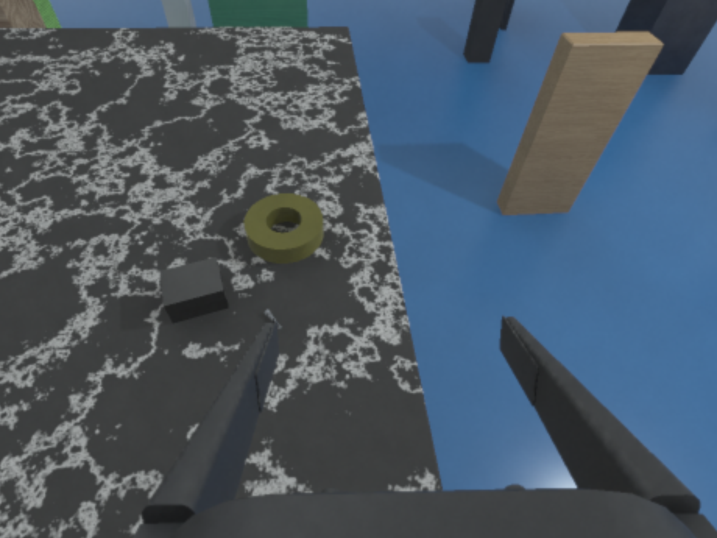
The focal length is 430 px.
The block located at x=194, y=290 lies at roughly 328 millimeters from the camera.
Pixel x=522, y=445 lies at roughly 1126 millimeters from the camera.
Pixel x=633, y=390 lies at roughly 1228 millimeters from the camera.
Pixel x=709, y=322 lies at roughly 1377 millimeters from the camera.
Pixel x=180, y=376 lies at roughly 313 millimeters from the camera.
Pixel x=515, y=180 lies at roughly 1507 millimeters from the camera.
